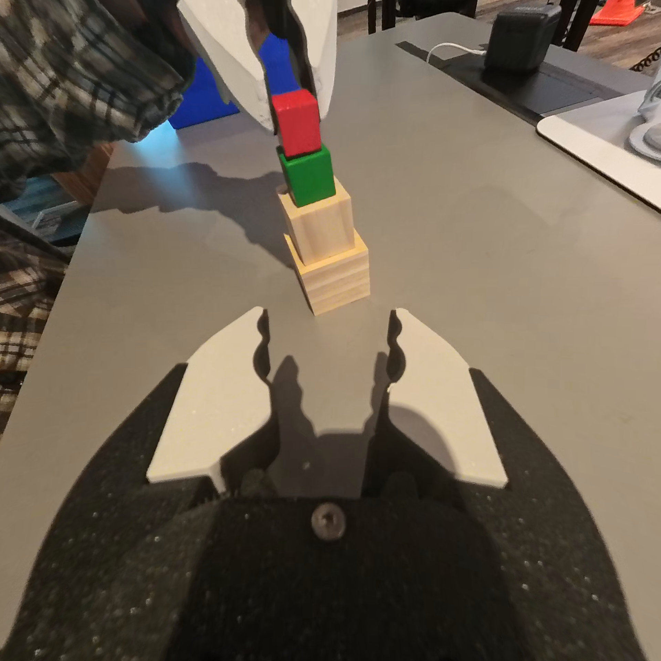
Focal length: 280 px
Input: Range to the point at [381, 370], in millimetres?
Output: About 198 millimetres from the camera.
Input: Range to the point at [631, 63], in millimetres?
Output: About 1882 millimetres.
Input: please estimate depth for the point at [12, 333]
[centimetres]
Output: Maybe 29.0 centimetres.
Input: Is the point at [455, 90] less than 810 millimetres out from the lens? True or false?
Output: true
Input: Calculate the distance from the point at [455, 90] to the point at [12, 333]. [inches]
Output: Approximately 25.6 inches.
